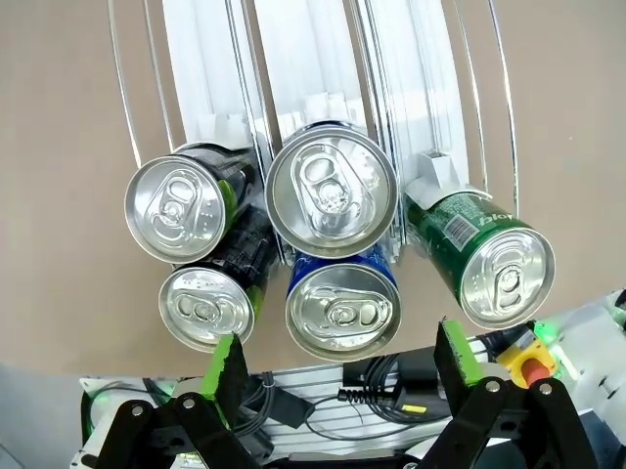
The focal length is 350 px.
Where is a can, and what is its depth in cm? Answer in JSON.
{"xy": [331, 188], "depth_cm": 13.3}
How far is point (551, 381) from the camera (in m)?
0.09
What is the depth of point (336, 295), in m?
0.15
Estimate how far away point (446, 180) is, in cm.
22.2
